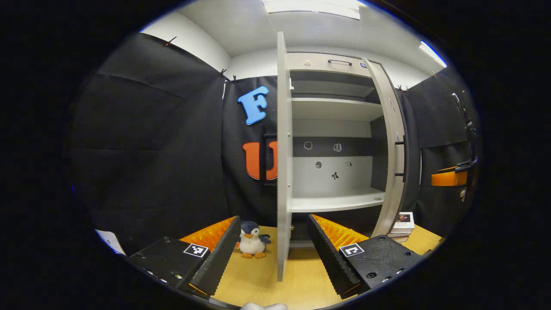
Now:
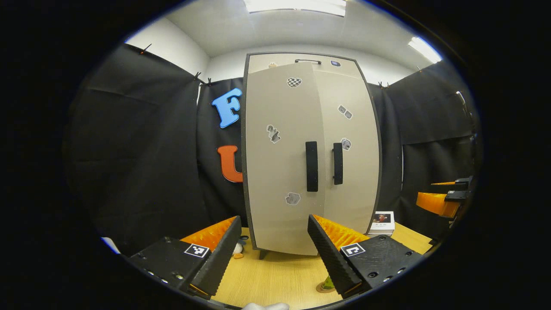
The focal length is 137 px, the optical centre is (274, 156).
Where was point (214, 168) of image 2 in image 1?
[238, 165]
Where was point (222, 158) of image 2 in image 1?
[247, 155]
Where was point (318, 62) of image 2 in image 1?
[349, 63]
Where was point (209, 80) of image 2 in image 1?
[234, 77]
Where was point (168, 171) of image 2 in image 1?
[191, 165]
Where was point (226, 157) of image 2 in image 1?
[251, 154]
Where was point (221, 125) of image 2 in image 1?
[247, 122]
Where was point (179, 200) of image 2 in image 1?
[200, 195]
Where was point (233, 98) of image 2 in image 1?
[260, 95]
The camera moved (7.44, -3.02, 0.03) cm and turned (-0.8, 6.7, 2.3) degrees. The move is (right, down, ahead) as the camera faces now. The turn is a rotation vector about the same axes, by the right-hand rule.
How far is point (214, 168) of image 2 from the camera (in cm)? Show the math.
In image 1: (238, 165)
Lens distortion: small
With the camera's turn undone = (238, 165) rotated by (0.8, -6.7, -2.3) degrees = (221, 165)
Shift in x = 221 - 214 = 7 px, too small to triangulate
Depth: about 99.5 cm
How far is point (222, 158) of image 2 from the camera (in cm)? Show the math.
In image 1: (247, 155)
Lens distortion: small
With the camera's turn undone = (247, 155) rotated by (0.8, -6.7, -2.3) degrees = (230, 154)
Shift in x = 230 - 222 = 8 px, too small to triangulate
Depth: about 100.4 cm
